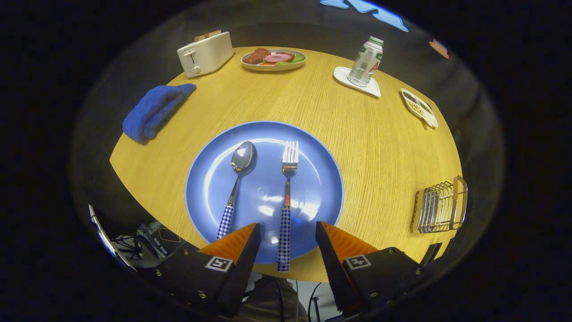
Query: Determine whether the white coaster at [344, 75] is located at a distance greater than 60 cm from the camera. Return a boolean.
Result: False
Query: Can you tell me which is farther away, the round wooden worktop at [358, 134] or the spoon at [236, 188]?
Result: The round wooden worktop.
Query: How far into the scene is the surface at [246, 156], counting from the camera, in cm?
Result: Around 19.0 cm.
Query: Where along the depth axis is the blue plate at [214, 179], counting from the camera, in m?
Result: Around 0.181 m.
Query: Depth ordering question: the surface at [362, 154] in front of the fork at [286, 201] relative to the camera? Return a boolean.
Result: False
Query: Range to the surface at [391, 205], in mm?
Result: Around 188 mm.
